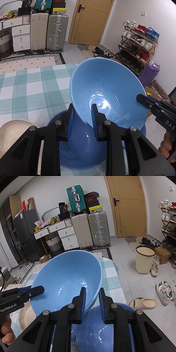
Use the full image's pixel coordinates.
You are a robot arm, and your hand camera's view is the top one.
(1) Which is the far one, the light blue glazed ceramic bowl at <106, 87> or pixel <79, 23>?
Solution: Pixel <79, 23>, it's more distant.
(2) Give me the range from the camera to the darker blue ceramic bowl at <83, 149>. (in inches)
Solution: 10.3in, roughly.
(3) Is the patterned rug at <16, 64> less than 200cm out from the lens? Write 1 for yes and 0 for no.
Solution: 1
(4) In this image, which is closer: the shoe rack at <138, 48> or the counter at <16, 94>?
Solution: The closer one is the counter.
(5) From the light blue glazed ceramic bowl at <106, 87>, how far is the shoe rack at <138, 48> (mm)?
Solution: 1771mm or so.
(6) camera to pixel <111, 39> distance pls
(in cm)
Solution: I'd say 222.8cm.
